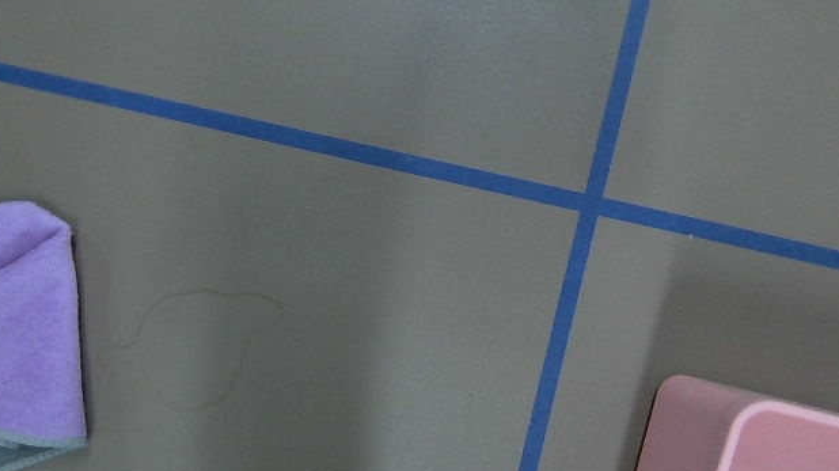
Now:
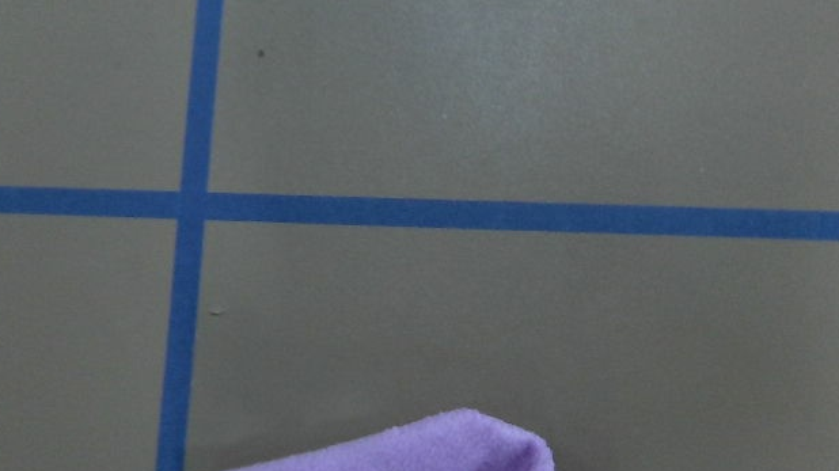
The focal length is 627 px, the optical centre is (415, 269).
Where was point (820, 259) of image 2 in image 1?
[263, 149]
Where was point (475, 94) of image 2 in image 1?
[75, 4]
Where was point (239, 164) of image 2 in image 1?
out of view
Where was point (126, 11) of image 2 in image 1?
out of view
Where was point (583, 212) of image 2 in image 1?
[127, 93]
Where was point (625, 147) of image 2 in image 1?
[160, 56]
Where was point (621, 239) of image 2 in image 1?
[147, 114]
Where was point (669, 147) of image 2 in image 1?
[187, 62]
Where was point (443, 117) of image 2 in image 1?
[52, 15]
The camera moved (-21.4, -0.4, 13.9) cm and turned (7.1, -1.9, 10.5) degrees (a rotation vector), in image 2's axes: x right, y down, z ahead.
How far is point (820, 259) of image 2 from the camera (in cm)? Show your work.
In image 1: (263, 149)
Lens distortion: small
Corrected for the turn = (263, 149) rotated by (-7.1, 1.9, -10.5) degrees = (275, 255)
Shift in x = 275 - 820 = -545 px
Pixels from centre = 275 - 415 = -140 px
Depth = (focal length · move right - pixels from centre · move ahead) / shift = (627 · (-21.4) - (-140) · 13.9) / (-545) = (-13417.8 - (-1946)) / (-545) = -11471.8 / (-545) = 21.0 cm
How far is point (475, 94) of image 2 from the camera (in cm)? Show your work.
In image 1: (75, 4)
Lens distortion: small
Corrected for the turn = (75, 4) rotated by (-7.1, 1.9, -10.5) degrees = (80, 155)
Shift in x = 80 - 475 = -395 px
Pixels from centre = 80 - 415 = -335 px
Depth = (focal length · move right - pixels from centre · move ahead) / shift = (627 · (-21.4) - (-335) · 13.9) / (-395) = (-13417.8 - (-4656.5)) / (-395) = -8761.3 / (-395) = 22.2 cm
